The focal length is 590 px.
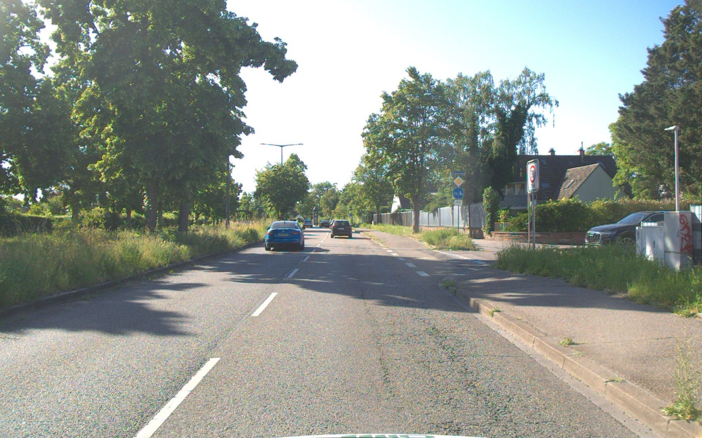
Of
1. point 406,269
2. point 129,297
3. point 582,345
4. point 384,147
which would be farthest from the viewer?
point 384,147

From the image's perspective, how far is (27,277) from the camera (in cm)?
1034

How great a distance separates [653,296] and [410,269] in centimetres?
959

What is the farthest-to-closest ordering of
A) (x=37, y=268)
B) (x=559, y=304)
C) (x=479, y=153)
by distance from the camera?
(x=479, y=153) → (x=37, y=268) → (x=559, y=304)

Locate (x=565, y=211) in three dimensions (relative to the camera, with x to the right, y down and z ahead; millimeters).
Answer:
(10645, -212, 30135)

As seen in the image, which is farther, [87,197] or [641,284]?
[87,197]

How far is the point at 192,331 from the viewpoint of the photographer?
27.5ft

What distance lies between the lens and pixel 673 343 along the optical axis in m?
6.51

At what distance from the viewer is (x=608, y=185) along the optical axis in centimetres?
5763

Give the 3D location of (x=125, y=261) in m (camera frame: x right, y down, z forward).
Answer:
(-6.10, 1.15, 15.56)

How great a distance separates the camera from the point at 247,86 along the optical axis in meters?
30.3

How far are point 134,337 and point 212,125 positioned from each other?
15004mm

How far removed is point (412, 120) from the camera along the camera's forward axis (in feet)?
151

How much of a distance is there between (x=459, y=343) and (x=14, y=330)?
633 centimetres

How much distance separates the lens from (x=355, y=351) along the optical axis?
23.0 feet

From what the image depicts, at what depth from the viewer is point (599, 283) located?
11.5 m

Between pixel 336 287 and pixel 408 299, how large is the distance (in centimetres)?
238

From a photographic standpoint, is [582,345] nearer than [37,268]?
Yes

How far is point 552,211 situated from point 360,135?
1618cm

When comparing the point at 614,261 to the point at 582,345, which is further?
the point at 614,261

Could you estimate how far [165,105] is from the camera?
70.2ft

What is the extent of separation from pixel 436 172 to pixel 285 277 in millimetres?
30930

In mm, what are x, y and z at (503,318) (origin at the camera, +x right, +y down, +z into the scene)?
(2198, 1467, 8834)
